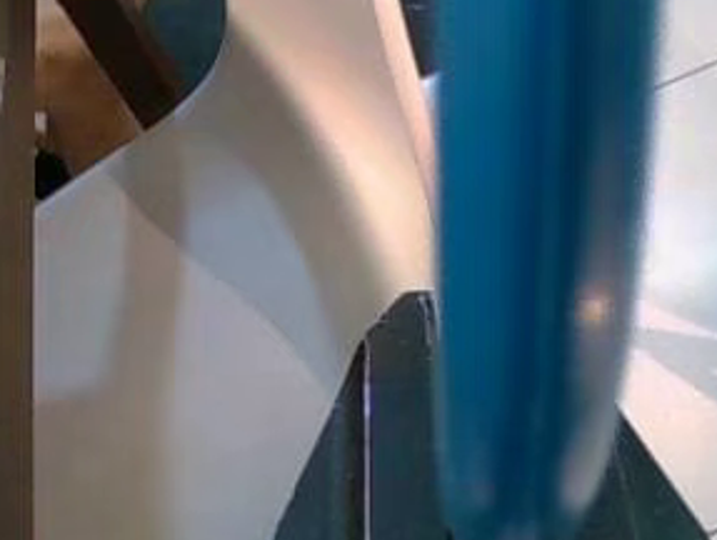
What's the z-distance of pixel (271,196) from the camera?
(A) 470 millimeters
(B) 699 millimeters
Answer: (B)
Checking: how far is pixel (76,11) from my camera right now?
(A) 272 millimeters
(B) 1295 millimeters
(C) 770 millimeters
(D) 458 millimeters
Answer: (C)
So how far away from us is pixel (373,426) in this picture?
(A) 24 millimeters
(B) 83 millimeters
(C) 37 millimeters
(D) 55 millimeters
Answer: (B)
